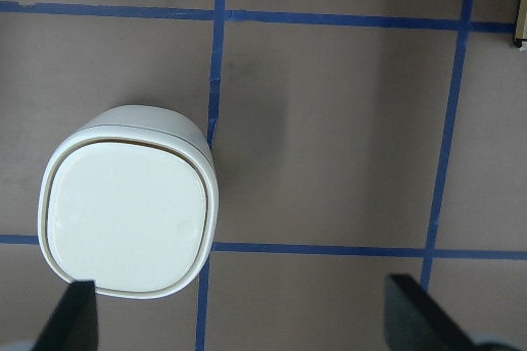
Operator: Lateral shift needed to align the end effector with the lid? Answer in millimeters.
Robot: left by 68 millimeters
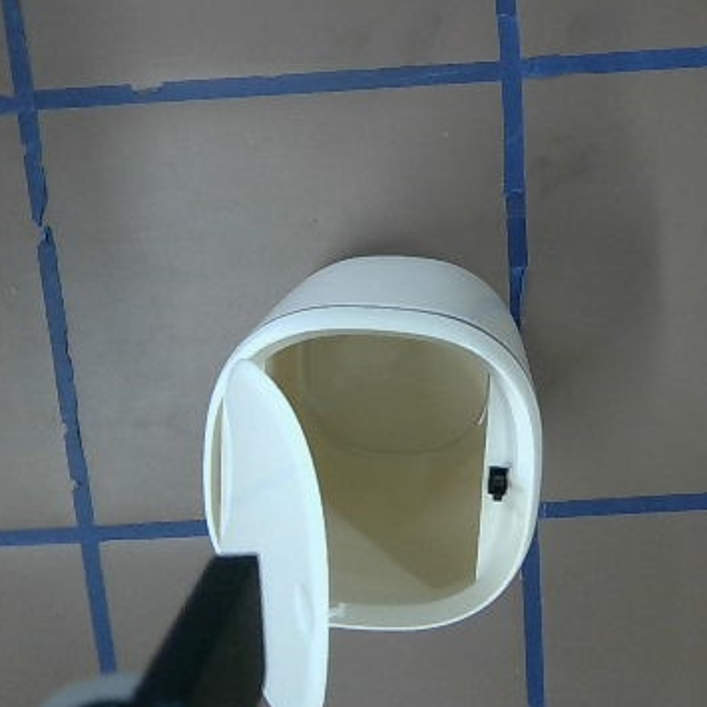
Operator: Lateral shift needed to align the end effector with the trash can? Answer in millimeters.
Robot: left by 64 millimeters
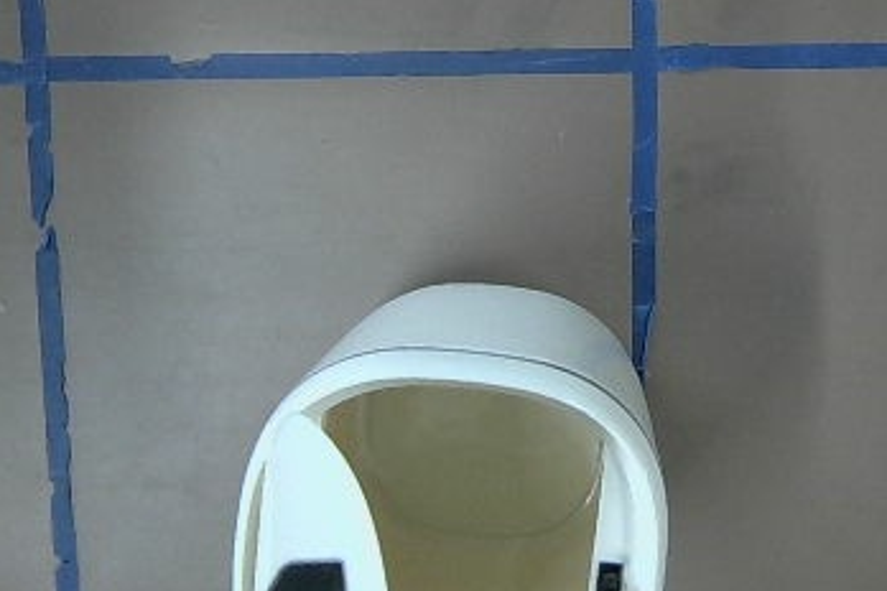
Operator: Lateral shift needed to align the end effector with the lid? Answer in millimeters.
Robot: left by 95 millimeters
